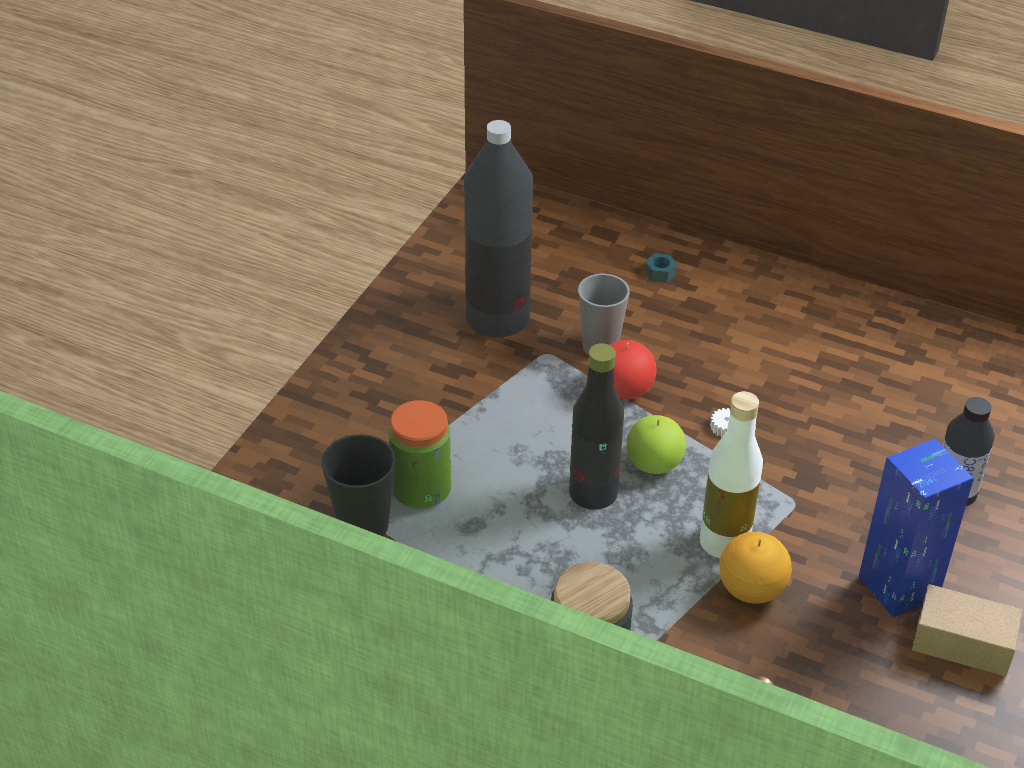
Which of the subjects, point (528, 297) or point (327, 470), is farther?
point (528, 297)

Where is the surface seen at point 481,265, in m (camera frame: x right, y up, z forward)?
(-0.040, 0.154, 2.170)

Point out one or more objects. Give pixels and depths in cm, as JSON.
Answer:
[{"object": "box", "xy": [914, 525], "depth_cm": 180.2}, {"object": "nut", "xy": [660, 268], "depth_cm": 232.7}]

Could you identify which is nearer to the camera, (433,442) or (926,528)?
(926,528)

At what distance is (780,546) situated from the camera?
1892 millimetres

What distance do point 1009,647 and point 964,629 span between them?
0.051 metres

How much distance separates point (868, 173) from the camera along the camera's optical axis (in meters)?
2.229

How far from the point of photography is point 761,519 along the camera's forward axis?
6.605 ft

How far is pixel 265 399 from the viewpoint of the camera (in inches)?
138.35

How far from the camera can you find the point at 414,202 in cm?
401.5

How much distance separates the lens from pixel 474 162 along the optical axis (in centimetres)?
210.3

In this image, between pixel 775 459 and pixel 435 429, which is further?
pixel 775 459

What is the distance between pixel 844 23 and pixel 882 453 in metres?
2.698

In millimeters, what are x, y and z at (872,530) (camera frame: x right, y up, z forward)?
(408, -166, 1886)

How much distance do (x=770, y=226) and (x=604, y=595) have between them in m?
0.872

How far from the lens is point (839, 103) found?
218.0 cm

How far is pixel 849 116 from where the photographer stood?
2.186 m

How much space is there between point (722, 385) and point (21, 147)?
2555 millimetres
